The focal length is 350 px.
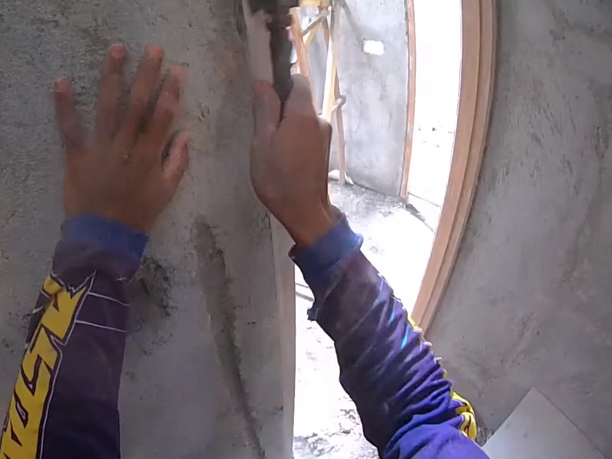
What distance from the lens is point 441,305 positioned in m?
1.365

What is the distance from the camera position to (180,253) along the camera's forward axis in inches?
15.31

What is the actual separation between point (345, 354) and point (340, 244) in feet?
0.343

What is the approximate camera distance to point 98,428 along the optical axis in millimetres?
224

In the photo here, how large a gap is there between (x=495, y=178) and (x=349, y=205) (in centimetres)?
183.1

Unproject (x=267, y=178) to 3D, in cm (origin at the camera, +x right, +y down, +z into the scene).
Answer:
(-3.2, -4.3, 28.9)

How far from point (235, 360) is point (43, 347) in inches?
15.71

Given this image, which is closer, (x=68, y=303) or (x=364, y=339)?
(x=68, y=303)

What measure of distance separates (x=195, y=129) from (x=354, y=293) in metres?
0.223

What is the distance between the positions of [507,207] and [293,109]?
101.3 centimetres

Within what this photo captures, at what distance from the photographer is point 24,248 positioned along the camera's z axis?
0.799 feet

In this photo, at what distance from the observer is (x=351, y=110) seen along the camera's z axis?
263.7 cm

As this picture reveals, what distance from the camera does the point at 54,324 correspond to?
0.220 meters

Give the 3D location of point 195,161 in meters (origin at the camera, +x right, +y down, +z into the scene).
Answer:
(-0.114, -0.073, 0.348)

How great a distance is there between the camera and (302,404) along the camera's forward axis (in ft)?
4.594

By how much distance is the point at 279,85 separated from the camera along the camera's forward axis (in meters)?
0.281

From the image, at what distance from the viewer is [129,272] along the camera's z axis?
277 mm

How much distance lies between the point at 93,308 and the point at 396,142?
2547 millimetres

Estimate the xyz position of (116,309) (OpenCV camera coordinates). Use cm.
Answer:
(-16.5, 7.0, 26.4)
